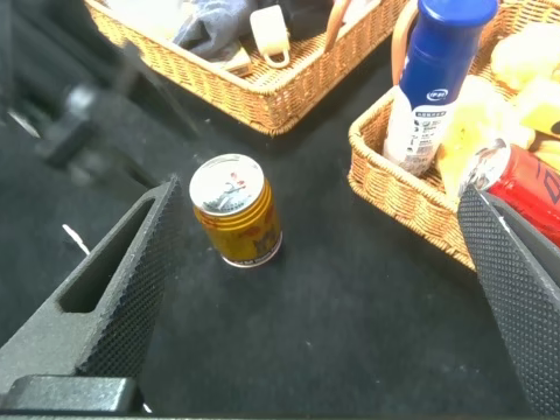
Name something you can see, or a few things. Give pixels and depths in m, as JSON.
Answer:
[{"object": "gold can", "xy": [233, 210], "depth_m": 0.288}]

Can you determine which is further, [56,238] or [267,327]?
[56,238]

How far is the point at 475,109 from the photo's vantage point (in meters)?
0.34

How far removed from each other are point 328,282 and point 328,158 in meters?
0.15

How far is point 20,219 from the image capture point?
1.397 feet

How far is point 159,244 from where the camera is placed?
0.11 meters

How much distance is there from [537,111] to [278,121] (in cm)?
25.1

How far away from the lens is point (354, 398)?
11.28 inches

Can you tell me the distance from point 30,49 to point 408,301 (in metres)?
0.32

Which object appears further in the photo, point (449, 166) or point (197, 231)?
point (197, 231)

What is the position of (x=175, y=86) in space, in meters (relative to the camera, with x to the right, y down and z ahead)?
(-0.140, -0.166, 0.518)

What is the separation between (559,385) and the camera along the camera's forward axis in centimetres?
7.5

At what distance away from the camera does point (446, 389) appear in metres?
0.28

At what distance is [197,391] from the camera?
1.003 feet

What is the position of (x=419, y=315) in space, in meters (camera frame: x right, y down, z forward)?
(0.117, 0.089, 0.312)

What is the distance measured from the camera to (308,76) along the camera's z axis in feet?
1.38

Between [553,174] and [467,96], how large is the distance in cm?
12.8

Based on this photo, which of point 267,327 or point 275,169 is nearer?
point 267,327
